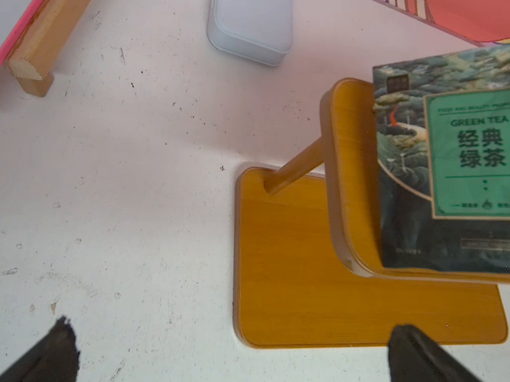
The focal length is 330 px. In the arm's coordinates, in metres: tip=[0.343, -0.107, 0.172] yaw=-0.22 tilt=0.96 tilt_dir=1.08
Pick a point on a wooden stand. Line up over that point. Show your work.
Wooden stand: at (37, 48)
Going straight down, the gripper lands at: (153, 332)
Offset right in the picture ≈ -0.098 m
Offset up in the picture ≈ 0.156 m
Picture right, in the arm's axes = (cos(yaw), sin(yaw)) = (cos(-0.22), sin(-0.22)) = (0.976, -0.218)
Picture up, in the arm's axes = (-sin(yaw), cos(yaw)) = (0.218, 0.976)
Move = offset right × picture right + offset up × picture up = -0.098 × (0.976, -0.218) + 0.156 × (0.218, 0.976) = (-0.062, 0.174) m
Target = tip + move = (0.343, -0.107) + (-0.062, 0.174) = (0.281, 0.067) m
Distance to move = √((-0.062)² + 0.174²) = 0.185 m
Lined up before the move (within 0.02 m)? 0.185 ≥ 0.02, so no
